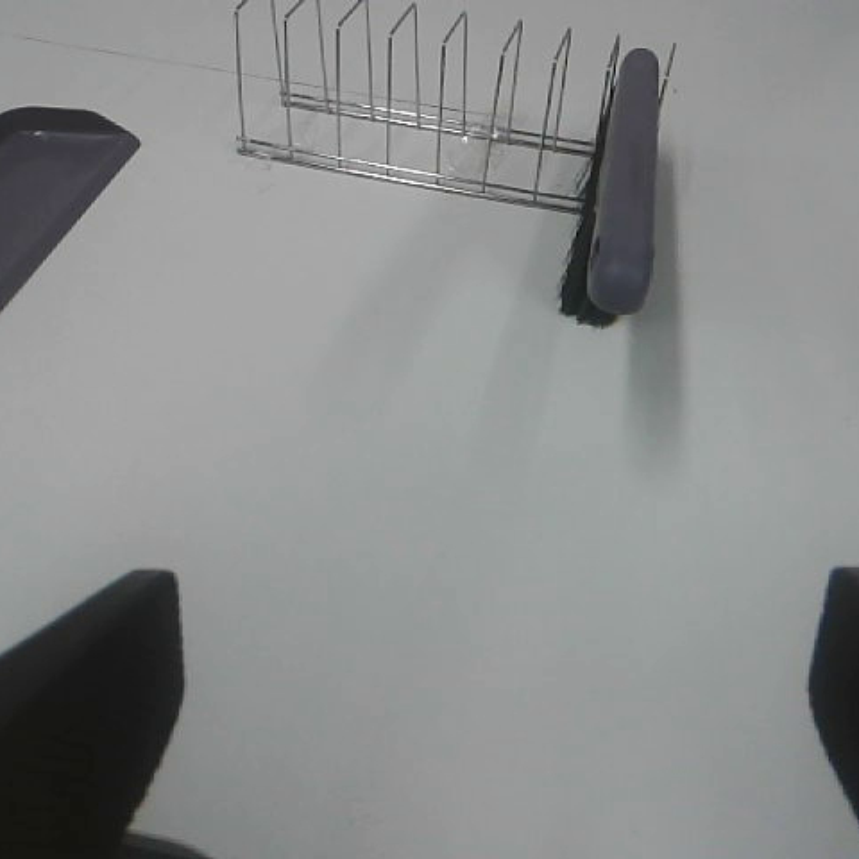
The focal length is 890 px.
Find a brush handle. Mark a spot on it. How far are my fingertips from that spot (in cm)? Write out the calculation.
Where the fingertips would meet: at (501, 631), depth ≈ 12.0 cm
Brush handle: at (620, 263), depth ≈ 37.7 cm
Forward = object depth - fingertip depth = 37.7 - 12.0 = 25.7 cm
Right of the fingertips ≈ 5.0 cm
Down from the fingertips ≈ -8.8 cm
Distance = sqrt(forward^2 + right^2 + down^2) = sqrt(25.7^2 + 5.0^2 + (-8.8)^2) = 27.6 cm
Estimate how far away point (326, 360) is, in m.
0.517
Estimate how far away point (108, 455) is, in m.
0.454
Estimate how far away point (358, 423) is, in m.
0.485
